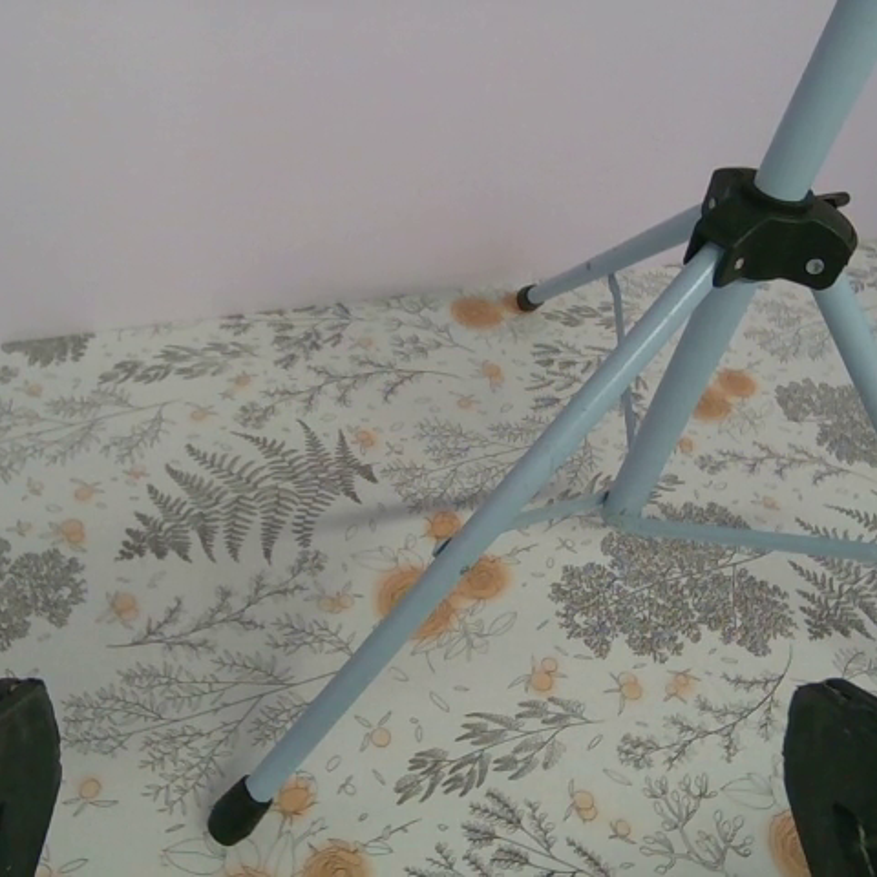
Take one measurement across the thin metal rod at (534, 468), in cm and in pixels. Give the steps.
Actual span ≈ 28.3 cm
Endpoints: (254, 797), (720, 251)
Span in the image = √((720 - 254)² + (797 - 251)²) = 718 px
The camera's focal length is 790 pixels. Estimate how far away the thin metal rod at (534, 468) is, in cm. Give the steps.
Depth = focal length × actual span / span in the image = 790 × 28.3 / 718 = 31.1 cm
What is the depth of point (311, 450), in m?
0.497
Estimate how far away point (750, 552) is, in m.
0.483
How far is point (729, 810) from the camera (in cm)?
37.3
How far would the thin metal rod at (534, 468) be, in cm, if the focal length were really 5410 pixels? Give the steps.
Depth = focal length × actual span / span in the image = 5410 × 28.3 / 718 = 213.2 cm
